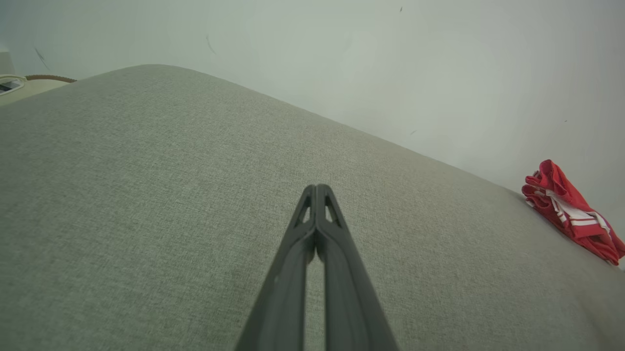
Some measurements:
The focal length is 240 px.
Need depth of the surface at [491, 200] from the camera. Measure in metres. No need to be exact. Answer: It's 0.41 m away.
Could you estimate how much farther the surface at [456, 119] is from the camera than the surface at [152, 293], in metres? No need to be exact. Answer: That's about 0.48 m.
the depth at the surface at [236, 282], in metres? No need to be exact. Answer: I'd say 0.16 m.
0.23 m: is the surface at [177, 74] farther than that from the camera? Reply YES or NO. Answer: YES
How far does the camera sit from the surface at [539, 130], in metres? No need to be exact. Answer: 0.62 m from the camera.
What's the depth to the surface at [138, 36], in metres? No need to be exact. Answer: Estimated at 0.54 m.
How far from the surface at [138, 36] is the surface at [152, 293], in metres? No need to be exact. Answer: It's about 0.64 m.
